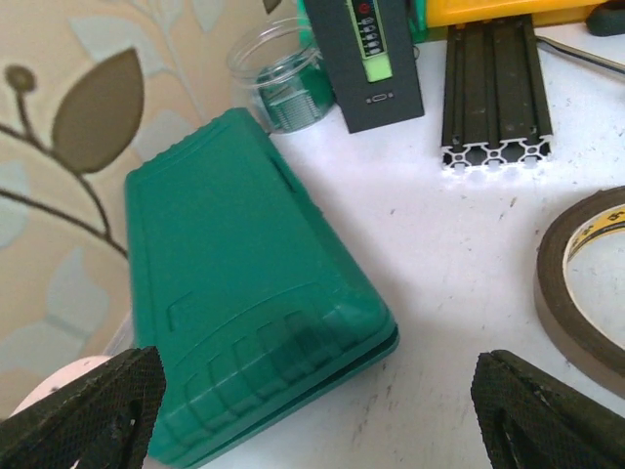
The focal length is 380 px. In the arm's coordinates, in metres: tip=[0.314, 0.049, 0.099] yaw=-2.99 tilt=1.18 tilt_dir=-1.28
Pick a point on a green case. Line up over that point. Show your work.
Green case: pixel (261, 315)
Spot straight below the gripper: (397, 453)
Error right in the image ≈ -0.045 m
Error up in the image ≈ 0.049 m
Image right, in the arm's axes = (cos(yaw), sin(yaw)) = (cos(-2.99), sin(-2.99)) = (-0.989, -0.151)
Image up, in the arm's axes = (-sin(yaw), cos(yaw)) = (0.151, -0.989)
Move = error right · image right + error up · image up = -0.045 · (-0.989, -0.151) + 0.049 · (0.151, -0.989) = (0.052, -0.042) m
New position = tip + move = (0.314, 0.049) + (0.052, -0.042) = (0.366, 0.007) m
Length of the move = √(0.052² + (-0.042)²) = 0.067 m
Already lined up (within 0.02 m)? 0.067 ≥ 0.02, so no
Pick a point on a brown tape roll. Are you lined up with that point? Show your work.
Brown tape roll: pixel (596, 217)
Spot straight below the gripper: (397, 453)
Error right in the image ≈ 0.108 m
Error up in the image ≈ 0.085 m
Image right, in the arm's axes = (cos(yaw), sin(yaw)) = (cos(-2.99), sin(-2.99)) = (-0.989, -0.151)
Image up, in the arm's axes = (-sin(yaw), cos(yaw)) = (0.151, -0.989)
Move = error right · image right + error up · image up = 0.108 · (-0.989, -0.151) + 0.085 · (0.151, -0.989) = (-0.094, -0.100) m
New position = tip + move = (0.314, 0.049) + (-0.094, -0.100) = (0.220, -0.051) m
Length of the move = √((-0.094)² + (-0.100)²) = 0.137 m
Lined up (within 0.02 m)? 0.137 ≥ 0.02, so no
